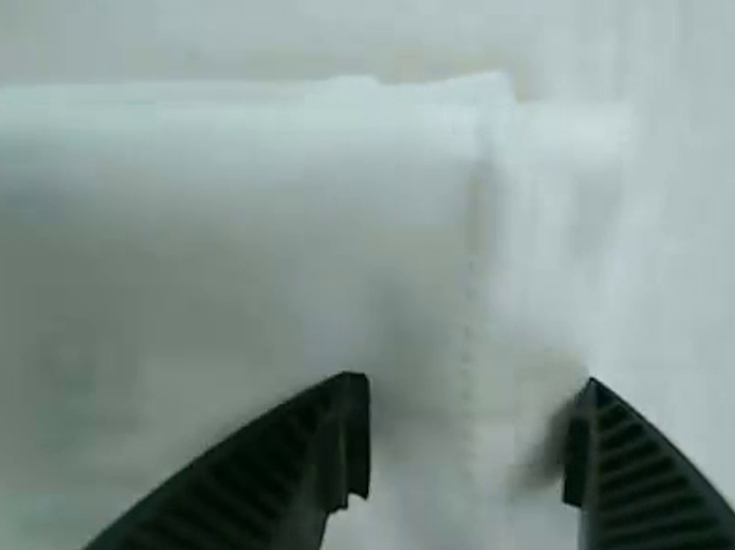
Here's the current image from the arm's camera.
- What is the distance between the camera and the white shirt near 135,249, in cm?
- 12.6 centimeters
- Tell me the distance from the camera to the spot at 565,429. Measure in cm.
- 12.8 centimeters
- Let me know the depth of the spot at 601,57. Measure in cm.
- 11.7 centimeters
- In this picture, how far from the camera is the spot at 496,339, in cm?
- 12.5 centimeters
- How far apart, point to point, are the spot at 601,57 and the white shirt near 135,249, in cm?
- 7.2 centimeters
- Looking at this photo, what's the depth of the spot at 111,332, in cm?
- 13.0 centimeters
